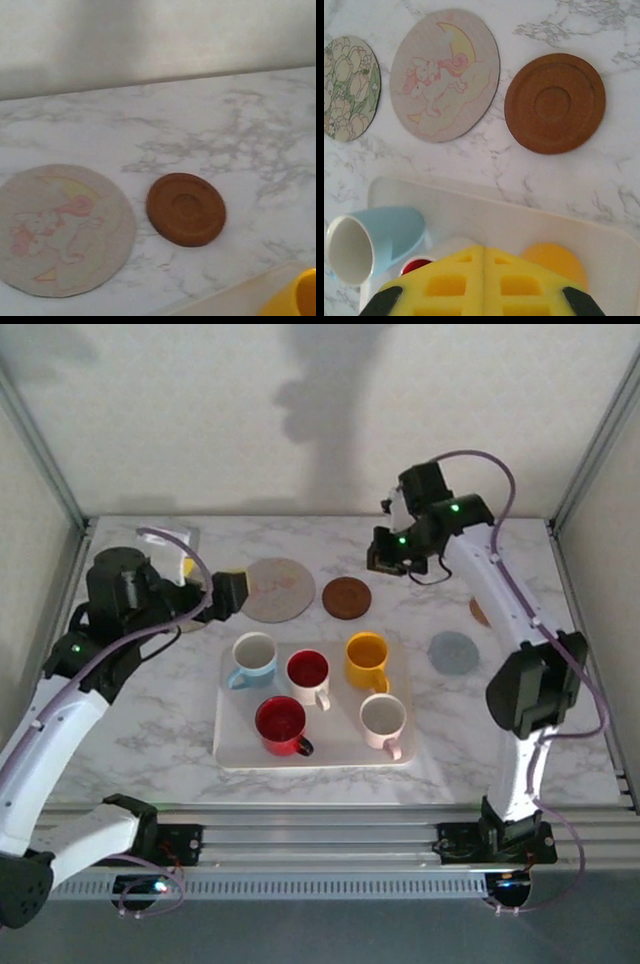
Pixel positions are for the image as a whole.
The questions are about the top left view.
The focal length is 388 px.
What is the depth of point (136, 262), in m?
0.454
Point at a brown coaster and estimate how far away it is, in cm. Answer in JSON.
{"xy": [186, 209], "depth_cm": 51.2}
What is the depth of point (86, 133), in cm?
56.8
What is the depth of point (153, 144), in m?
0.584
